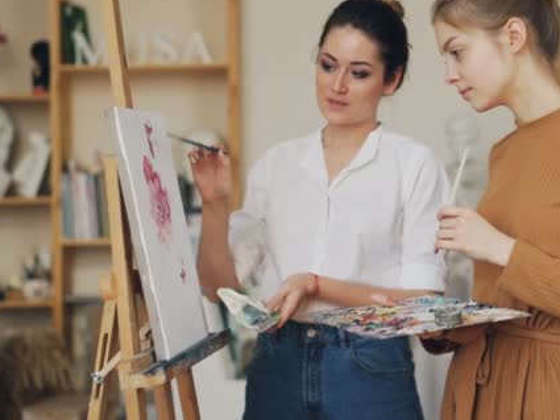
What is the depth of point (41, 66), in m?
4.102
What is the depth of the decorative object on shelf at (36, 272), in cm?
410.5
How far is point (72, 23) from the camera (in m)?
3.997
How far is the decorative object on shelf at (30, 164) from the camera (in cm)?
410.5
